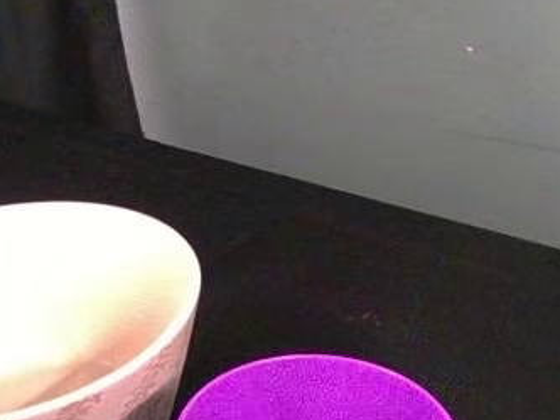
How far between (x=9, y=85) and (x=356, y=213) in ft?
2.076

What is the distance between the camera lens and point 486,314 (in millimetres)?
333

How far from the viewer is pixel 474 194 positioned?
2.419 feet

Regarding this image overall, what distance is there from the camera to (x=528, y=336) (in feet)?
1.043

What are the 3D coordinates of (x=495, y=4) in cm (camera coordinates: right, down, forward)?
(20.9, -20.0, 64.8)

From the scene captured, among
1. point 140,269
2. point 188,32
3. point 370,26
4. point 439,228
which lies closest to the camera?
point 140,269

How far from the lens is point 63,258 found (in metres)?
0.276

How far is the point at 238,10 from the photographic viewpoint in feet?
2.693

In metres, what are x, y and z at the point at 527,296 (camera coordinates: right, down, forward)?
(0.127, 0.045, 0.344)

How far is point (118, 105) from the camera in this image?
2.800 ft

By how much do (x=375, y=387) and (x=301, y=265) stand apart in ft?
0.730

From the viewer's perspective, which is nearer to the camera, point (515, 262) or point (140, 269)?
point (140, 269)

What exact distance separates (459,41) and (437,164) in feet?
0.454

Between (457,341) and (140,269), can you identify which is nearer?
(140,269)

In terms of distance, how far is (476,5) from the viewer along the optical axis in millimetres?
659

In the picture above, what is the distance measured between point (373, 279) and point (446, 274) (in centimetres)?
4.0

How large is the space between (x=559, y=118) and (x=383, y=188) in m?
0.218

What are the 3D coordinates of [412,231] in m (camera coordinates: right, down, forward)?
(0.080, 0.013, 0.404)

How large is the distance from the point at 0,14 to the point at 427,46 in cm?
53.6

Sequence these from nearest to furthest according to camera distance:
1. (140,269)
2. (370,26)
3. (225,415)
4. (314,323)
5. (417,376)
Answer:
(225,415)
(140,269)
(417,376)
(314,323)
(370,26)

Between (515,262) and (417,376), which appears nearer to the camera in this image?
(417,376)

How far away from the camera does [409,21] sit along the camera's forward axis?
70.4cm

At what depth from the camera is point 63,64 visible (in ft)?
2.810
